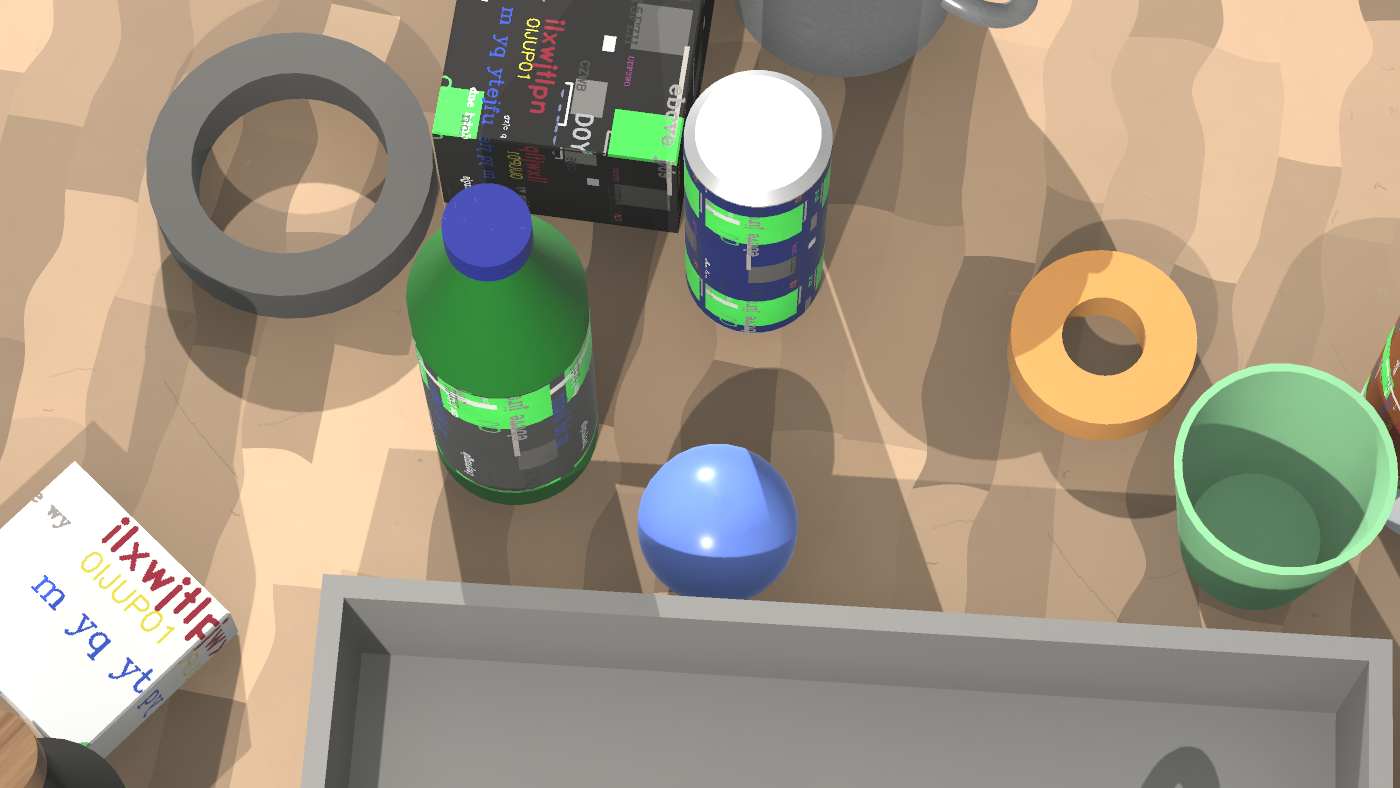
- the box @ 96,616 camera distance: 1.34m
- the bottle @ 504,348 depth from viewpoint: 1.24m
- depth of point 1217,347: 1.40m
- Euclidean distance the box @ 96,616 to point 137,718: 0.04m
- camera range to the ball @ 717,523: 1.31m
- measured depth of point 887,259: 1.41m
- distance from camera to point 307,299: 1.39m
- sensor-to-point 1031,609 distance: 1.36m
